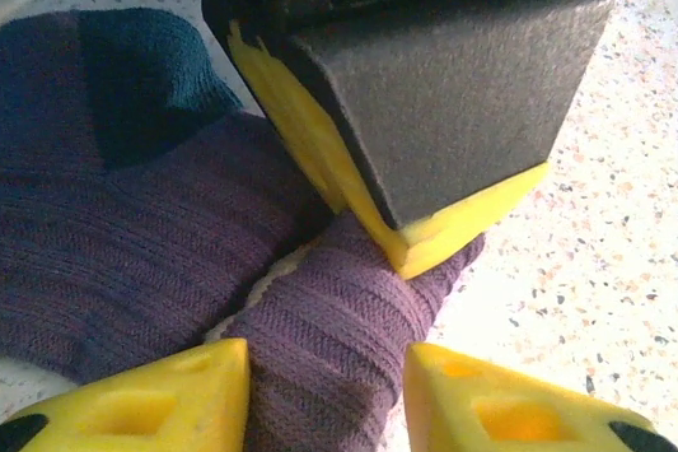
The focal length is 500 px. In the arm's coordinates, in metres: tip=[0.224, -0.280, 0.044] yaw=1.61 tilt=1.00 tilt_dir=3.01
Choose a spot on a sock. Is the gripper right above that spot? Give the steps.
Sock: at (332, 327)
Where the gripper would land: (325, 369)
Gap right in the image ≈ 0.001 m
Gap up in the image ≈ 0.007 m
Image right, in the arm's axes = (cos(yaw), sin(yaw)) = (cos(1.61), sin(1.61)) = (-0.039, 0.999)
Image up, in the arm's axes = (-sin(yaw), cos(yaw)) = (-0.999, -0.039)
Move = gap right × image right + gap up × image up = 0.001 × (-0.039, 0.999) + 0.007 × (-0.999, -0.039) = (-0.007, 0.001) m
Target = tip + move = (0.224, -0.280) + (-0.007, 0.001) = (0.217, -0.279) m
Length of the move = √((-0.007)² + 0.001²) = 0.007 m
Lined up (within 0.02 m)? 0.007 < 0.02, so yes
